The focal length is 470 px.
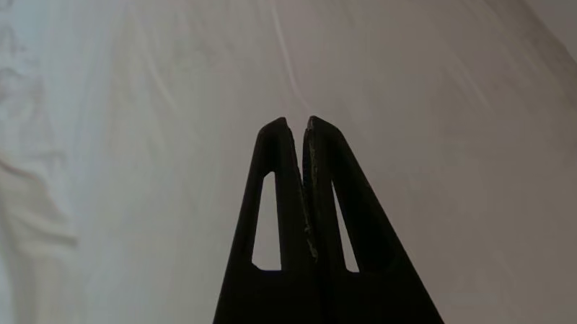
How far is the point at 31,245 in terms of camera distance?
1.446 feet

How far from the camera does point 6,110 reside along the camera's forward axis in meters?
0.51

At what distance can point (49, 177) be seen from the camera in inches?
18.21

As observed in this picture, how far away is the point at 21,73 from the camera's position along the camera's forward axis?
52.0 cm

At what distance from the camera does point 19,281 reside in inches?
16.93

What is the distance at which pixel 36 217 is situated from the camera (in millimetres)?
450

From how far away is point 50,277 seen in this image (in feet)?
1.40
